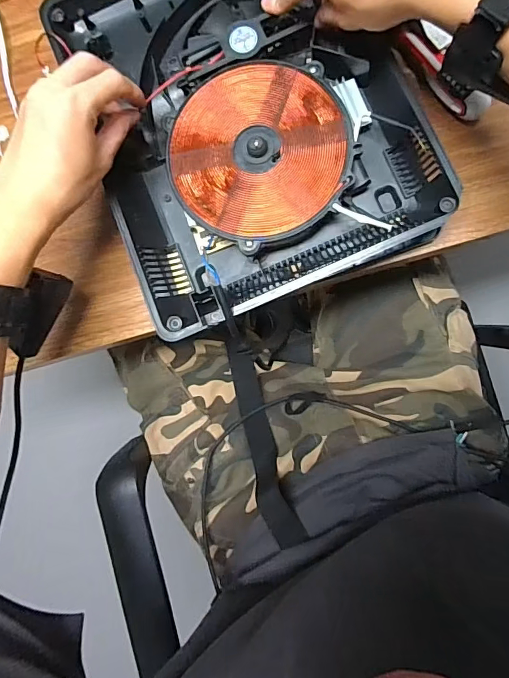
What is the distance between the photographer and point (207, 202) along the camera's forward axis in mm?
372

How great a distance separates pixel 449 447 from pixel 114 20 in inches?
22.43

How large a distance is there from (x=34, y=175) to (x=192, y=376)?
1.121ft

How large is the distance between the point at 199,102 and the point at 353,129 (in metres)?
0.138

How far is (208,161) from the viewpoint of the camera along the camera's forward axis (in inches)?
14.69

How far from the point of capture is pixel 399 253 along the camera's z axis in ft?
1.310

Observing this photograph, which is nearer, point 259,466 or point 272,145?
point 272,145

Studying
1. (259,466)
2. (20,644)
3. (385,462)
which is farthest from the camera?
(259,466)

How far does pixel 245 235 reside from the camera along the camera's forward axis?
1.203ft

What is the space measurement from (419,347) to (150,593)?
1.359 feet

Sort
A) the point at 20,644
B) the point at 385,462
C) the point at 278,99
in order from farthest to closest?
the point at 385,462
the point at 278,99
the point at 20,644

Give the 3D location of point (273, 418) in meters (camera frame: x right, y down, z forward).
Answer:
(0.027, 0.104, 0.602)

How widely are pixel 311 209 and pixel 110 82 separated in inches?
7.01

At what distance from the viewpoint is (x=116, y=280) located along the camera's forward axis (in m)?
0.448

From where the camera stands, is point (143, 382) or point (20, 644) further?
point (143, 382)

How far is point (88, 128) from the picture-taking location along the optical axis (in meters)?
0.320

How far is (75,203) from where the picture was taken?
338 millimetres

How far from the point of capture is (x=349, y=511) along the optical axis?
1.640ft

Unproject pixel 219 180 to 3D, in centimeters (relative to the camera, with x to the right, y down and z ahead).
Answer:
(-2.9, -13.5, 37.1)

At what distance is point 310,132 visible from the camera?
35.8cm

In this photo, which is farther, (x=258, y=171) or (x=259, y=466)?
(x=259, y=466)

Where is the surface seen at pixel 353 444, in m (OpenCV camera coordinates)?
(0.117, 0.122, 0.526)

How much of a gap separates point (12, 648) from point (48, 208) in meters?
0.280
